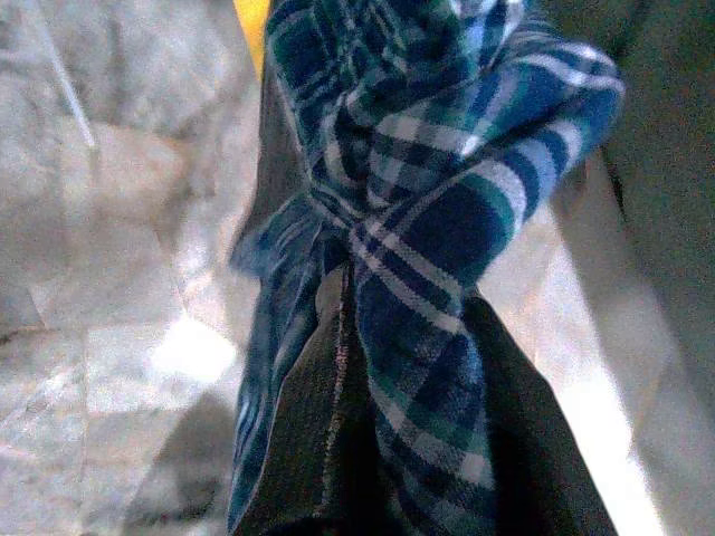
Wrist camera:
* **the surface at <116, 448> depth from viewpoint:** 66 cm
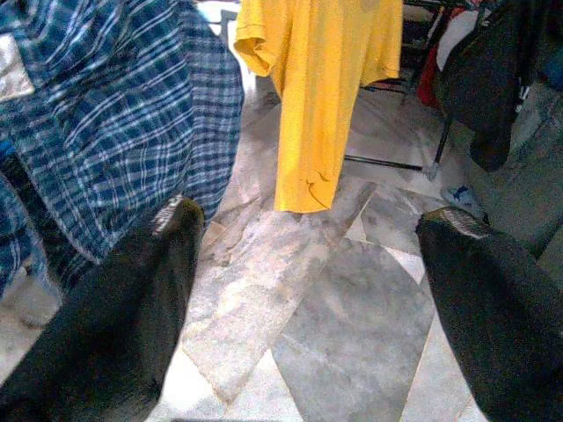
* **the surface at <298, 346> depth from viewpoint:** 77 cm
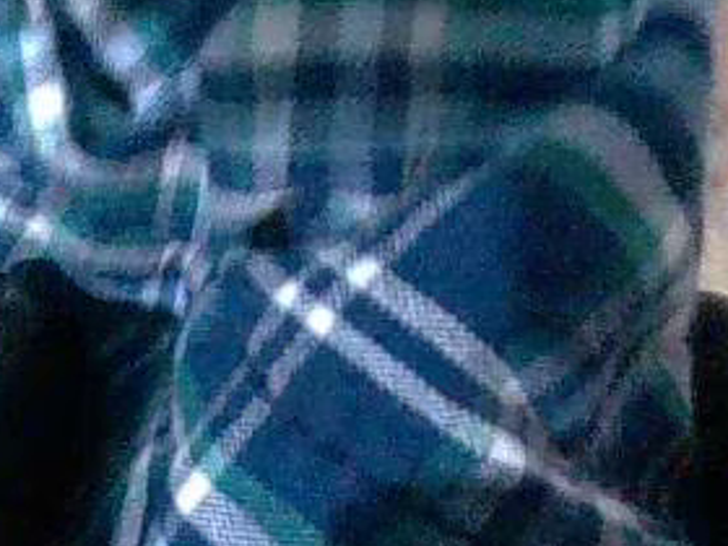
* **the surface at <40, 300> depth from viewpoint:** 9 cm
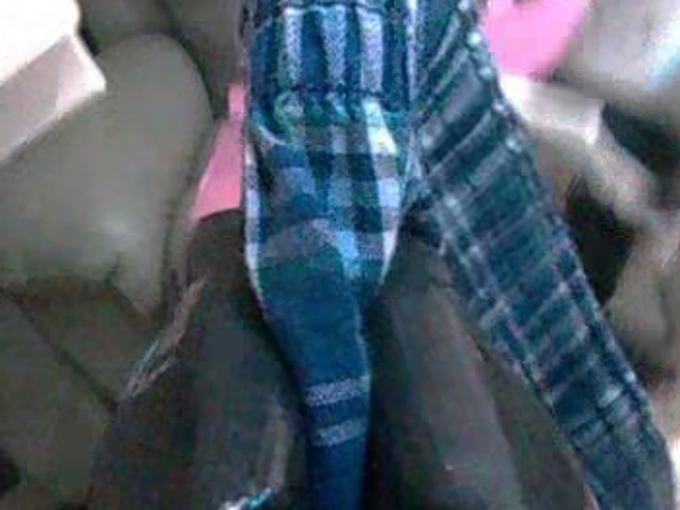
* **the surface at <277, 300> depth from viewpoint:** 7 cm
